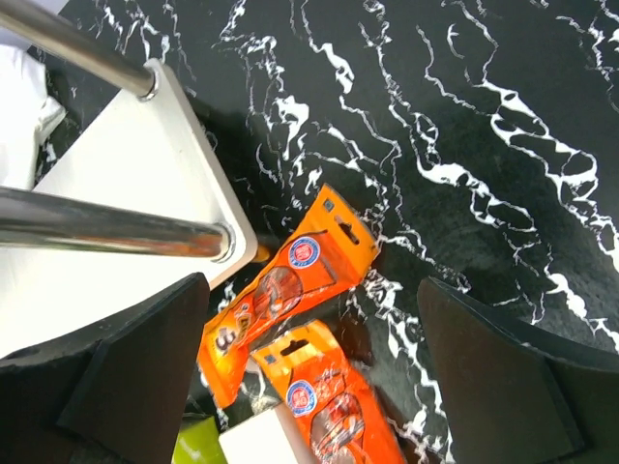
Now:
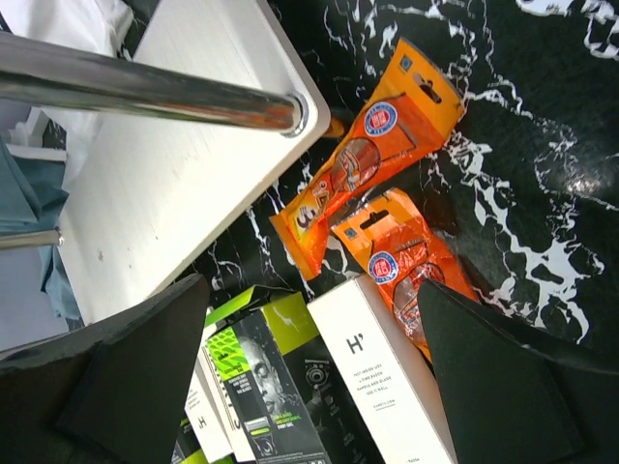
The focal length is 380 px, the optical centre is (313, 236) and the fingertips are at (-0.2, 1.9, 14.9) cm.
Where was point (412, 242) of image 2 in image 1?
[330, 373]
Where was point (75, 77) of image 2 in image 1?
out of view
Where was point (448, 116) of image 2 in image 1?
[364, 257]
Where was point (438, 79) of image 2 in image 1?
[356, 223]
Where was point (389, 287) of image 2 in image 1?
[307, 419]
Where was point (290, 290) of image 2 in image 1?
[202, 415]
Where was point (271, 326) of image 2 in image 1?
[175, 461]
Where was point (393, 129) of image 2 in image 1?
[315, 263]
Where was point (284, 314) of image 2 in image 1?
[193, 447]
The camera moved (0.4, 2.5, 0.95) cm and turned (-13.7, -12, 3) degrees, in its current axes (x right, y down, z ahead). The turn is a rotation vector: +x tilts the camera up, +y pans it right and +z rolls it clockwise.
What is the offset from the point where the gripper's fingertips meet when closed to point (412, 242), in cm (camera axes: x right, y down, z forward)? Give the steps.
In image 1: (330, 373)
Lens distortion: small
Without the rotation = (330, 373) rotated by (13.7, 12, -3) degrees = (414, 276)
Parallax in y = 276 - 242 = 34 px
Pixels from centre = 276 - 236 = 40 px
Depth = (focal length × move down - pixels from centre × move ahead) / parallax = (380 × 2.5 - 40 × 0.95) / 34 = (950 - 38) / 34 = 912 / 34 = 26.8 cm
Right of the camera = (x - centre x) × depth / focal length = (412 - 313) × 26.8 / 380 = 7.0 cm
Down from the camera = (y - centre y) × depth / focal length = (242 - 236) × 26.8 / 380 = 0.4 cm
From the fingertips = (right, down, depth) - fingertips = (7.0, 0.4, 26.8) - (-0.2, 1.9, 14.9) = (7.2, -1.5, 11.9) cm
If I closed now, would that point be between the fingertips? no
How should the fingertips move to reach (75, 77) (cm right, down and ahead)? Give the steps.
In image 1: out of view, so can't triangulate
Depth ≈ 14.5 cm
Right of the camera = (x - centre x) × depth / focal length = (75 - 313) × 14.5 / 380 = -9.1 cm
Down from the camera = (y - centre y) × depth / focal length = (77 - 236) × 14.5 / 380 = -6.1 cm
From the fingertips = (right, down, depth) - fingertips = (-9.1, -6.1, 14.5) - (-0.2, 1.9, 14.9) = (-8.9, -8.0, -0.4) cm
If I closed now, would that point be between the fingertips? no
